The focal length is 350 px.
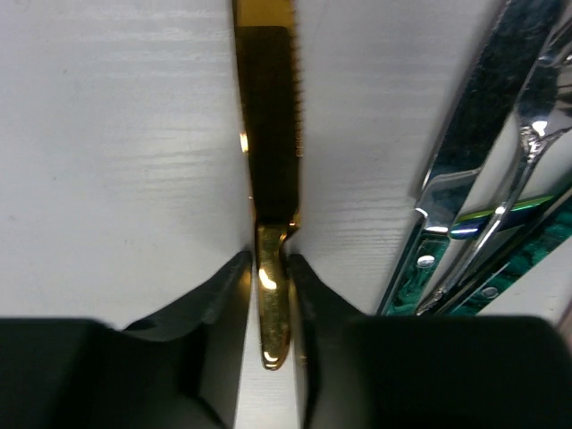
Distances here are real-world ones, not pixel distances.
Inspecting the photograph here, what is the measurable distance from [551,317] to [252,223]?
0.155 metres

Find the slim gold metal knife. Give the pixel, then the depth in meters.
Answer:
[269,134], 0.111 meters

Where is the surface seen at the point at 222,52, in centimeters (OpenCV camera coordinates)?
(-1.7, -4.7, 9.8)

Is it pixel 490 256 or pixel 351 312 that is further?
pixel 490 256

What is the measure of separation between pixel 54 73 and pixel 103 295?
0.103 m

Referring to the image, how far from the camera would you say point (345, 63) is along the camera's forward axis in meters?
0.099

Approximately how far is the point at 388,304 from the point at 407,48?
0.106 meters

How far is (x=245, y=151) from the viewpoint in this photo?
0.382ft

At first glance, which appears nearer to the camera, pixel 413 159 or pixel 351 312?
pixel 351 312

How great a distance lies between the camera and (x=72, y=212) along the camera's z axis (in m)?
0.135

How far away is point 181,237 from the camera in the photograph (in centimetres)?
14.2

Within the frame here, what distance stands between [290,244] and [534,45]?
0.326 ft

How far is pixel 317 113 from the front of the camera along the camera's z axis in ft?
0.356

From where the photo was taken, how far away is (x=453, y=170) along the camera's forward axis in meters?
0.117

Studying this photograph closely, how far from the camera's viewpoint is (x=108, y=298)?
167 millimetres

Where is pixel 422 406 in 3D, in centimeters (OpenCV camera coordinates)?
(1.2, 1.6, 2.9)

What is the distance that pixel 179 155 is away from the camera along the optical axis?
4.68 inches

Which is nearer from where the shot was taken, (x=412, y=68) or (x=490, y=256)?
(x=412, y=68)
